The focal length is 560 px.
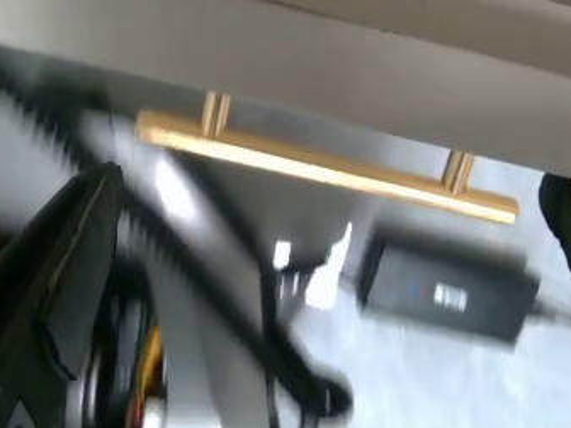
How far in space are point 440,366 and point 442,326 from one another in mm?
96

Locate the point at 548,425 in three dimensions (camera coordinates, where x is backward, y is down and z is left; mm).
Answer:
(-838, 322, -400)

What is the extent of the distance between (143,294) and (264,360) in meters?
0.117

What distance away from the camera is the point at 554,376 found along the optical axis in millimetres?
799

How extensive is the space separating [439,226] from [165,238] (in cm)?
39.9

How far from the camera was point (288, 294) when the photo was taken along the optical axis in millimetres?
760

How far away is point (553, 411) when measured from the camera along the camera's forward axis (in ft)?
2.712

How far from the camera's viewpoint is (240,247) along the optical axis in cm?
47.4

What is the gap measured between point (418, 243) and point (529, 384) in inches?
11.69

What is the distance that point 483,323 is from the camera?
2.412 ft

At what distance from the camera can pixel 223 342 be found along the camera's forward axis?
1.576 feet

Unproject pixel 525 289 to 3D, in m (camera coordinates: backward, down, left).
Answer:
(-0.721, 0.099, -0.316)

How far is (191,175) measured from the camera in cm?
45.0

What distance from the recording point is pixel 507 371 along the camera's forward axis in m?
0.801

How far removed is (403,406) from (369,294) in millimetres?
226

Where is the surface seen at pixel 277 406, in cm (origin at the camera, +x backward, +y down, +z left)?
(-51.4, 17.8, 0.7)

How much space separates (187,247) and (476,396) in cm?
57.7

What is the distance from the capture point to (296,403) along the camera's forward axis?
1.665 feet
